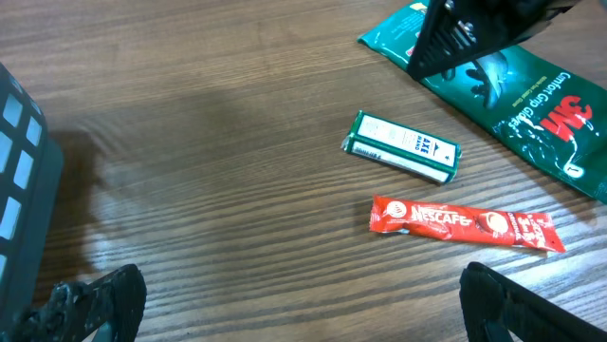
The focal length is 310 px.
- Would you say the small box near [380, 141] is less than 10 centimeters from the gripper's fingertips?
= no
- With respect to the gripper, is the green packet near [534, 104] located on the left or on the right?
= right
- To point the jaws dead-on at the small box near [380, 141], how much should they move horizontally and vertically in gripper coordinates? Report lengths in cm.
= right 6.5, down 2.0
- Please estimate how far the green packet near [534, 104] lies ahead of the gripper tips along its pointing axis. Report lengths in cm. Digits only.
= 23.1
